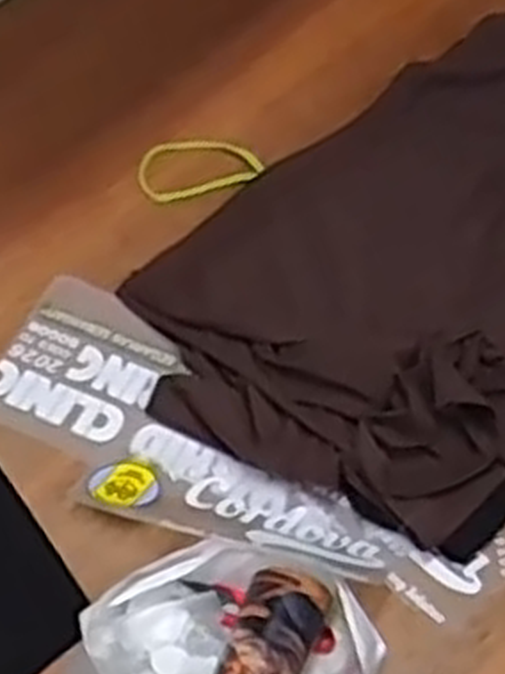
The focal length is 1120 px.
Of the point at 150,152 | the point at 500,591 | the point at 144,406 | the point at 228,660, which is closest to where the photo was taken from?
the point at 228,660

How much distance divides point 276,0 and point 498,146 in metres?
0.328

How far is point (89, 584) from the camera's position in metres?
0.825

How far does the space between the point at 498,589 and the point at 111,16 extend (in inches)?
27.47

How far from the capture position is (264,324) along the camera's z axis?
921 millimetres

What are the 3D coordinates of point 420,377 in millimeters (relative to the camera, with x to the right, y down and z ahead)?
(126, 31, 835)

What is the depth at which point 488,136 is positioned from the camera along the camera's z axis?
0.995 metres

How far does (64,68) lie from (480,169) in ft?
1.366

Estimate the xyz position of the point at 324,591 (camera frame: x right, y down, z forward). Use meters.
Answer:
(0.049, 0.173, 0.749)

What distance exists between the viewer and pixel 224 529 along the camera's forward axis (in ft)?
2.674

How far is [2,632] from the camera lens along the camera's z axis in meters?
0.804

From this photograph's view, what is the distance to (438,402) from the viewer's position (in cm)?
83.2

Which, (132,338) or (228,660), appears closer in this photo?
(228,660)

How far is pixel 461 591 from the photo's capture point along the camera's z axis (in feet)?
2.646

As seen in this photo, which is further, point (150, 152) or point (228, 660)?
point (150, 152)

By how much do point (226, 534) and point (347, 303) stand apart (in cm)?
22.5

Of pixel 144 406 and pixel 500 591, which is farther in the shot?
pixel 144 406

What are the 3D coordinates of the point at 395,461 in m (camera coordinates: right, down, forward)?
(0.106, 0.092, 0.825)

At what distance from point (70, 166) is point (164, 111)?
10.7 cm

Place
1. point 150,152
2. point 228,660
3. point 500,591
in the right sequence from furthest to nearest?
point 150,152 > point 500,591 > point 228,660

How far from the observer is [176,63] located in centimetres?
112.8

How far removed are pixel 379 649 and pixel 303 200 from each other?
384 millimetres

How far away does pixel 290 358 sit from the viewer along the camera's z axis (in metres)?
0.871
